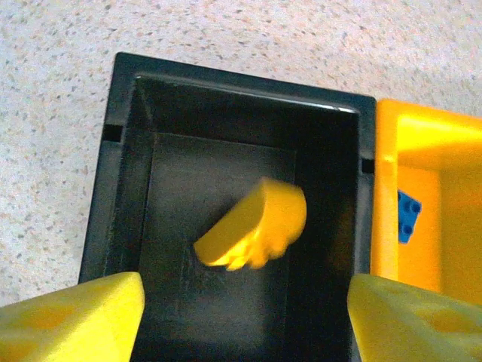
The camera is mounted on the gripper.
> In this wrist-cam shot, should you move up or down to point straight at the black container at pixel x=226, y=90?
up
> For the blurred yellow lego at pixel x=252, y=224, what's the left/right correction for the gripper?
right 0.004 meters
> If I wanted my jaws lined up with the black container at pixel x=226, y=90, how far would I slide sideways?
left 0.009 meters
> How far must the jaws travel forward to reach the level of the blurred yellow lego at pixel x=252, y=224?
0.060 meters
